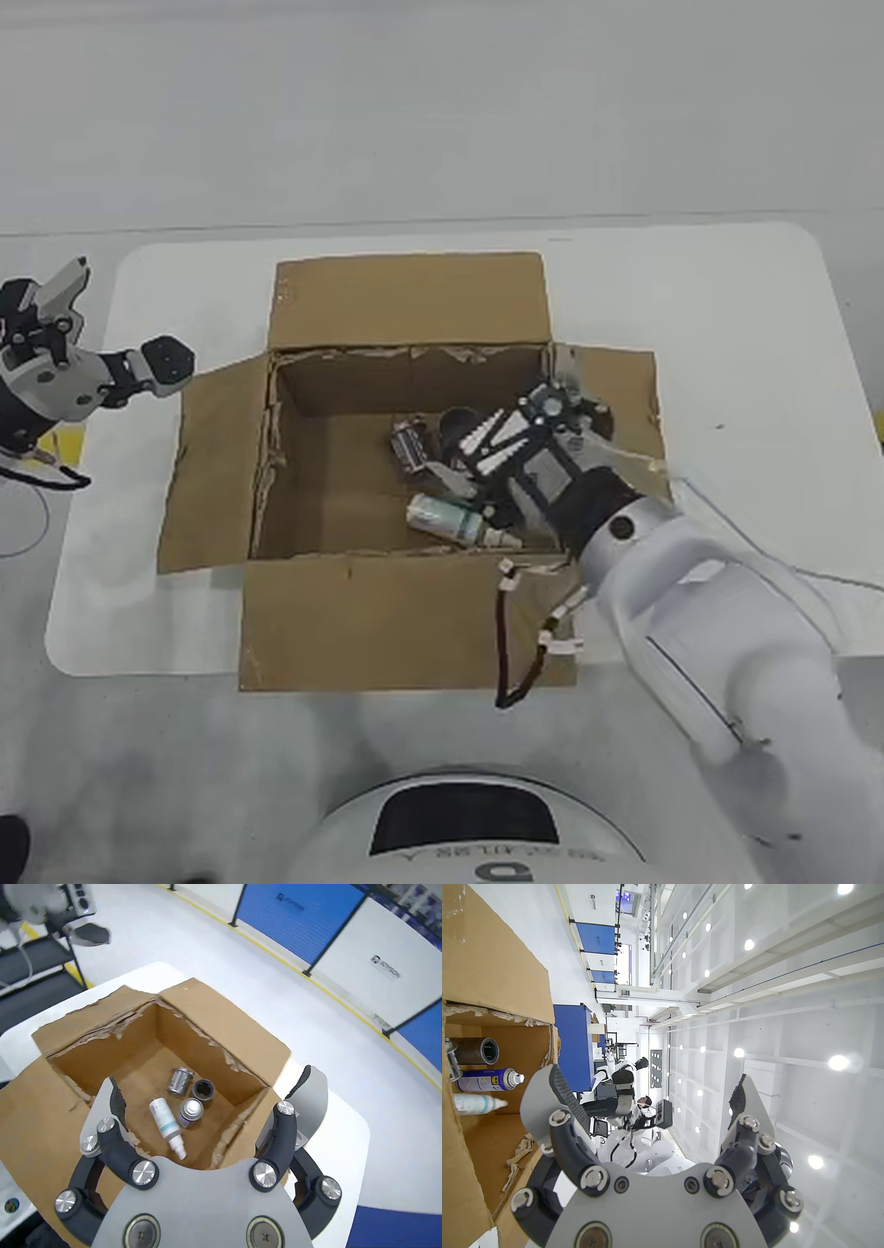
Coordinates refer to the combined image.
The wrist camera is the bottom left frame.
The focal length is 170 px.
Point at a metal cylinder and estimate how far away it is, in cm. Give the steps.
Pixel: (180, 1081)
Edges: (175, 1093), (185, 1068)
Apparent size = √((185 − 175)² + (1093 − 1068)²) = 27 px
Physical size ≈ 6.2 cm
Distance = focal length × physical size ÷ apparent size = 170 × 6.2 ÷ 27 = 39.0 cm
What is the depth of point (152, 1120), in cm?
38.6
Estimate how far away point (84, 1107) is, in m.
0.23
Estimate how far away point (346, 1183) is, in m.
0.43
